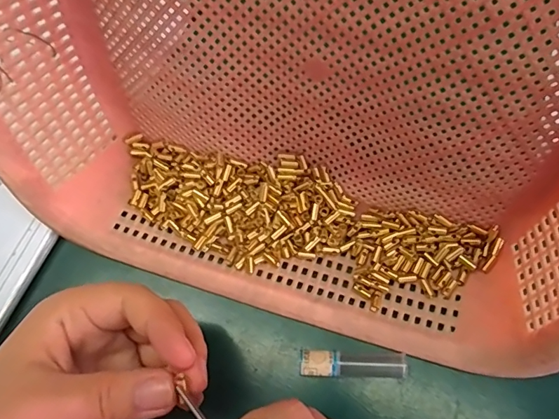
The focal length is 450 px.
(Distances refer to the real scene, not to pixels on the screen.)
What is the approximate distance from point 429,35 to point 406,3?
1.6 centimetres

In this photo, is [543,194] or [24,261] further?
[24,261]

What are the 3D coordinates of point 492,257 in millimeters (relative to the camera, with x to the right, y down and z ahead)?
(115, 26, 238)

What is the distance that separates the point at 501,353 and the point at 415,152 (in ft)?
0.346

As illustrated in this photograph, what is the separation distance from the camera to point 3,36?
203mm

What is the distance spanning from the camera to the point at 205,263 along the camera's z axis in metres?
0.259

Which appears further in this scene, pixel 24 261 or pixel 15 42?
pixel 24 261

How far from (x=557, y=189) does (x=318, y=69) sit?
0.124m

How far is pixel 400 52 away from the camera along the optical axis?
189 mm

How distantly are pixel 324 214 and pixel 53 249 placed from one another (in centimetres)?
16.6

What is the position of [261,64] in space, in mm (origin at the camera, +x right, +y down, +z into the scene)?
(-9, -71, 221)

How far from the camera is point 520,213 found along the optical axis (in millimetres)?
224

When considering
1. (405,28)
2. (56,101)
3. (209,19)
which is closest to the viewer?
(405,28)

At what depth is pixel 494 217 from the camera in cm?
23.4

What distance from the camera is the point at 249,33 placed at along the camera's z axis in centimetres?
21.0

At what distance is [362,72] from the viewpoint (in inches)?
8.07

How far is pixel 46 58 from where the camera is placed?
0.227 meters

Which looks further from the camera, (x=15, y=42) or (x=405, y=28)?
(x=15, y=42)

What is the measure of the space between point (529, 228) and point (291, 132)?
13.4 centimetres

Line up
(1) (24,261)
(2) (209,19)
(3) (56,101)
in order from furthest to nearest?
(1) (24,261) > (3) (56,101) > (2) (209,19)

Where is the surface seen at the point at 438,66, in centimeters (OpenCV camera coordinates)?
(6.6, -5.9, 18.3)

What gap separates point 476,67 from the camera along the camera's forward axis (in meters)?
0.175

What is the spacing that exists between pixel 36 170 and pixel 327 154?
155 mm
